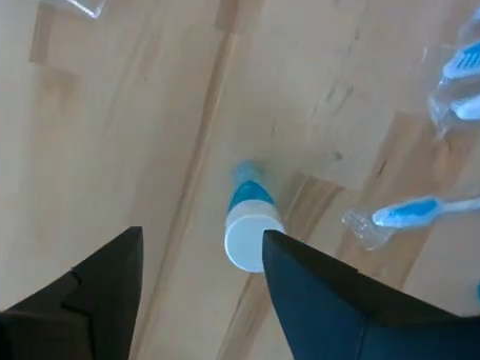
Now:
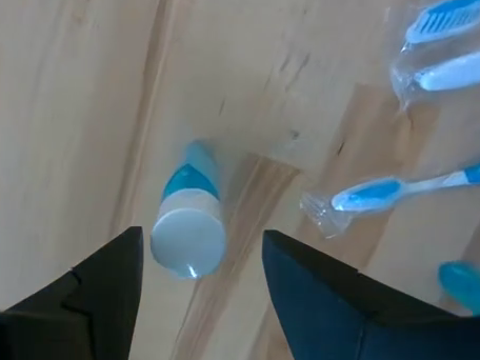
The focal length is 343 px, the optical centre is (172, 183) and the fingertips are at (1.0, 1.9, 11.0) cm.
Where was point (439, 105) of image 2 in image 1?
[476, 133]
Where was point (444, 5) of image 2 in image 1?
[478, 46]
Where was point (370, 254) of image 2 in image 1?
[409, 267]
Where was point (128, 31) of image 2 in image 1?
[193, 65]
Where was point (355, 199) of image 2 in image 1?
[394, 216]
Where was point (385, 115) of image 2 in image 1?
[424, 140]
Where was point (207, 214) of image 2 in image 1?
[273, 218]
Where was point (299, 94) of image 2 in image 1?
[343, 120]
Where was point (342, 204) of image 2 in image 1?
[382, 220]
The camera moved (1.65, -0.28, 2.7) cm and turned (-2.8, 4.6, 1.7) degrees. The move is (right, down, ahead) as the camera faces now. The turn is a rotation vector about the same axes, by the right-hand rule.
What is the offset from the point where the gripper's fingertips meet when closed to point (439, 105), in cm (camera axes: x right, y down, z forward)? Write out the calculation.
Match in image 1: (476, 133)
Lens distortion: small
Without the rotation = (476, 133) rotated by (2.8, -4.6, -1.7) degrees = (431, 111)
Parallax in x = 431 − 439 = -8 px, too small to triangulate
Estimated depth ≈ 16.4 cm
Right of the camera ≈ 13.0 cm
Down from the camera ≈ -3.8 cm
From the fingertips = (right, down, depth) − fingertips = (13.0, -3.8, 16.4) − (1.0, 1.9, 11.0) = (12.0, -5.7, 5.4) cm
Is that point where the fingertips would close? no
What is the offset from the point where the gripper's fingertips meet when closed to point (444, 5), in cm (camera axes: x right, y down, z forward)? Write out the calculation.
Match in image 1: (478, 46)
Lens distortion: small
Without the rotation = (478, 46) rotated by (2.8, -4.6, -1.7) degrees = (433, 27)
Parallax in y = 27 − 5 = 22 px
Pixels from centre = 27 − 183 = -156 px
Depth = (focal length × move down − pixels from centre × move ahead) / parallax = (343 × (-0.28) − (-156) × 2.7) / 22 = (-96.04 − (-421.2)) / 22 = 325.16 / 22 = 14.8 cm
Right of the camera ≈ 11.9 cm
Down from the camera ≈ -7.8 cm
From the fingertips = (right, down, depth) − fingertips = (11.9, -7.8, 14.8) − (1.0, 1.9, 11.0) = (10.9, -9.7, 3.8) cm
Is that point where the fingertips would close? no
